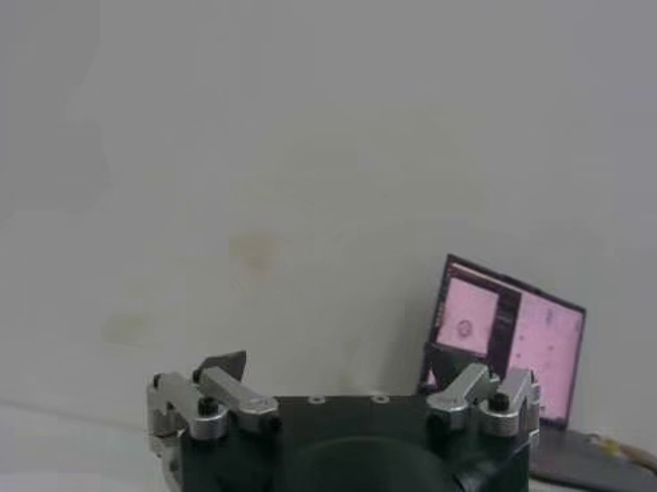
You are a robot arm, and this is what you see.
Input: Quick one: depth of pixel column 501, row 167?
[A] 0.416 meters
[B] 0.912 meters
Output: [B]
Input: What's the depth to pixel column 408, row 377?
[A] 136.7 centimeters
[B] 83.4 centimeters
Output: [B]
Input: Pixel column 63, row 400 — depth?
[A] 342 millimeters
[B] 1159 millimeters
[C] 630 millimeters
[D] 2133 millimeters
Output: [C]
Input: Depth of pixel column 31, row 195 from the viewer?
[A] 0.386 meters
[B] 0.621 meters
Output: [B]
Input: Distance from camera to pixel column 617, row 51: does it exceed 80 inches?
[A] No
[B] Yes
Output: [A]
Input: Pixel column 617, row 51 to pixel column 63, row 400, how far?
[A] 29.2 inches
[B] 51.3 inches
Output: [B]
